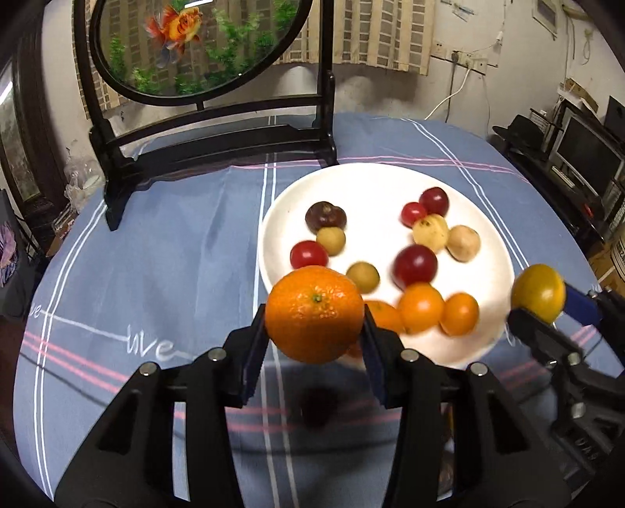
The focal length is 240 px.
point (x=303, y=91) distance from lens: 79.9 cm
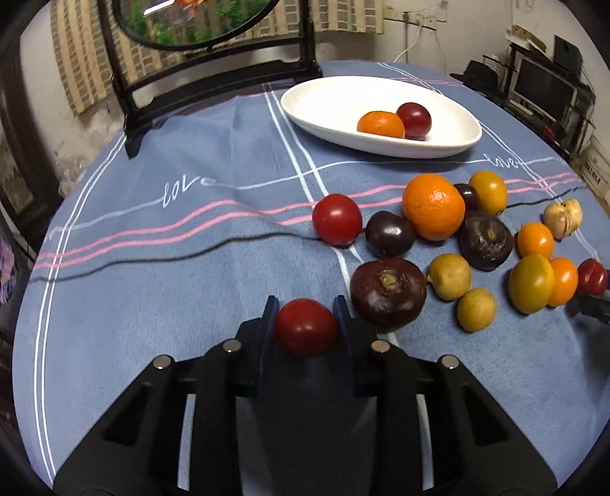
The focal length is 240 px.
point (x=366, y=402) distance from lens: 9.1 cm
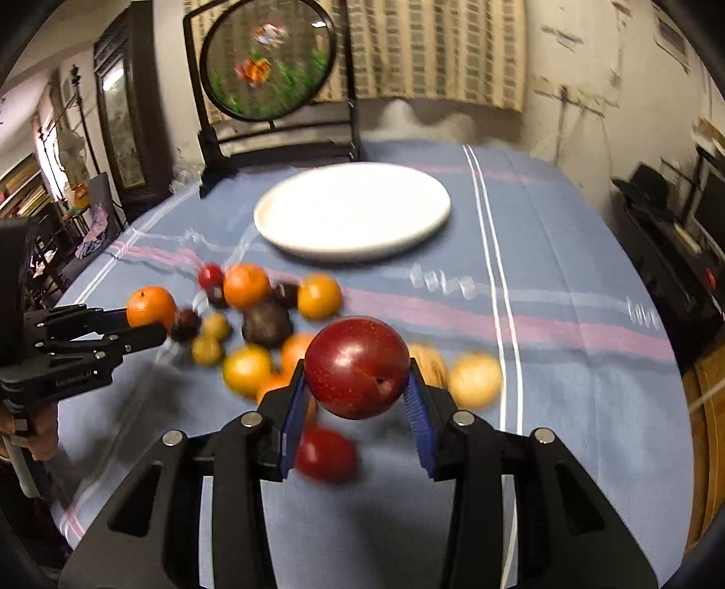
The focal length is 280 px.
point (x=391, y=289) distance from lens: 26.1 cm
